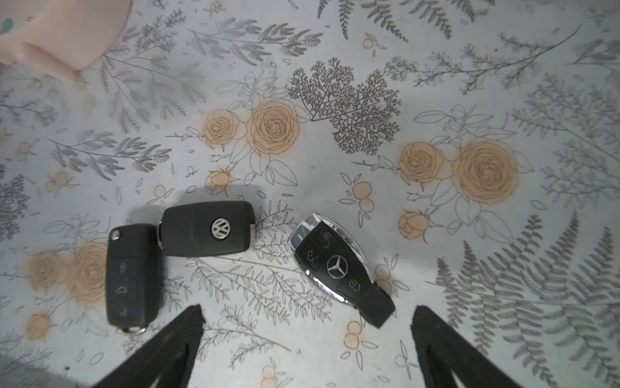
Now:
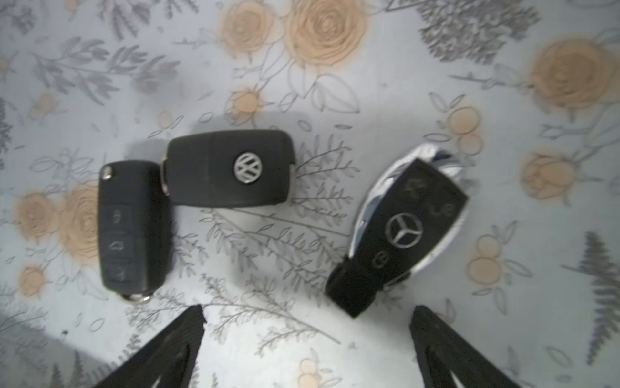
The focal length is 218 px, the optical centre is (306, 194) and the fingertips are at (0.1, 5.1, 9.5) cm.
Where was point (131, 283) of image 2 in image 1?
[132, 318]
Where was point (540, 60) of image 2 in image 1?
[402, 153]
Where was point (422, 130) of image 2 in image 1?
[337, 197]
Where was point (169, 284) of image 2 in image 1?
[161, 317]
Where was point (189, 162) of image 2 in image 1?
[179, 225]
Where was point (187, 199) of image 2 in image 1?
[177, 251]
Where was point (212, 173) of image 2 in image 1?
[196, 233]
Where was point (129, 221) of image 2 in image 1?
[132, 270]
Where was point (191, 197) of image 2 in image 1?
[180, 250]
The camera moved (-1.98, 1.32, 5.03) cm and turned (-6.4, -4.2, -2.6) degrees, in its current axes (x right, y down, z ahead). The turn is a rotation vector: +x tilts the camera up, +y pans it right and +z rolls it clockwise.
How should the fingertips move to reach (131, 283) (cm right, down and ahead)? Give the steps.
Match in image 1: (132, 318)
Lens distortion: small
Corrected for the turn = (132, 318) rotated by (6.4, 4.2, 2.6) degrees = (160, 276)
Shift in x = 160 - 131 = 29 px
Pixels from centre = 160 - 306 = -146 px
Depth = (focal length * move right - pixels from centre * move ahead) / shift = (218 * (-1.98) - (-146) * 5.03) / 29 = (-431.64 - (-734.38)) / 29 = 302.74 / 29 = 10.4 cm
Right of the camera: about -8.4 cm
Down from the camera: about 4.0 cm
From the fingertips = (right, down, depth) - fingertips = (-8.4, 4.0, 10.4) - (0.1, 5.1, 9.5) = (-8.5, -1.1, 0.9) cm
Would closing now pinch that exact spot? no
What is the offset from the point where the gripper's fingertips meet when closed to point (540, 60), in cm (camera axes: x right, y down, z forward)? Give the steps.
Match in image 1: (402, 153)
Lens distortion: small
Corrected for the turn = (402, 153) rotated by (6.4, 4.2, 2.6) degrees = (427, 130)
Shift in x = 427 - 540 = -113 px
Pixels from centre = 427 - 306 = 121 px
Depth = (focal length * move right - pixels from centre * move ahead) / shift = (218 * (-1.98) - 121 * 5.03) / (-113) = (-431.64 - 608.63) / (-113) = -1040.27 / (-113) = 9.2 cm
Right of the camera: about 9.9 cm
Down from the camera: about -5.3 cm
From the fingertips = (right, down, depth) - fingertips = (9.9, -5.3, 9.2) - (0.1, 5.1, 9.5) = (9.8, -10.4, -0.3) cm
Would closing now pinch that exact spot? no
